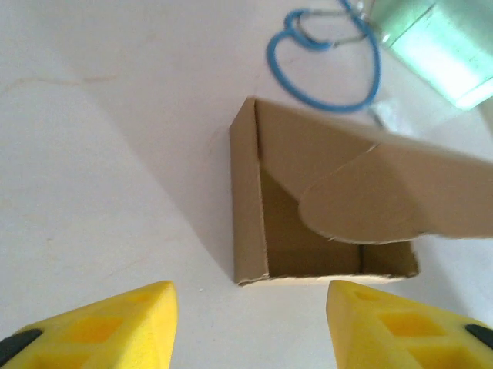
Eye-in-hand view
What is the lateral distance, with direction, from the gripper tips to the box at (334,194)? right by 1.5 inches
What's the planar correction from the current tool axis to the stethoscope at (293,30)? right by 2.3 inches, then up by 3.3 inches
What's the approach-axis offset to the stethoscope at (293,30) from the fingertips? around 15.0 inches
